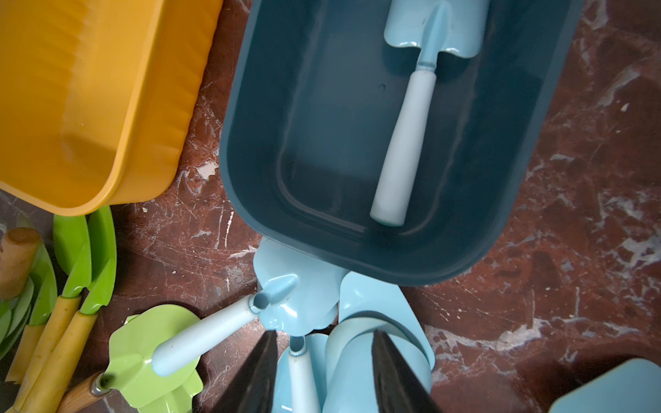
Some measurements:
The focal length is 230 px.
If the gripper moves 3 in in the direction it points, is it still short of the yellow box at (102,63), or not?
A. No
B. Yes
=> B
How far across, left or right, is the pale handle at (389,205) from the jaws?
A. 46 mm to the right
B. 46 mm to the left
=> A
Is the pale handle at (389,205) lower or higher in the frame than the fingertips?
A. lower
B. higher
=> B
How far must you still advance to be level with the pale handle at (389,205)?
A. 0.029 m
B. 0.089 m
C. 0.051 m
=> B
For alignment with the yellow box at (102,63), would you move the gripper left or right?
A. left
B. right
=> A
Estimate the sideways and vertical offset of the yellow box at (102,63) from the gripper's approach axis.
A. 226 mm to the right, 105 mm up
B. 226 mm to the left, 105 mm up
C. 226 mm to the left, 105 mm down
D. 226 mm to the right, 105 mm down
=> B
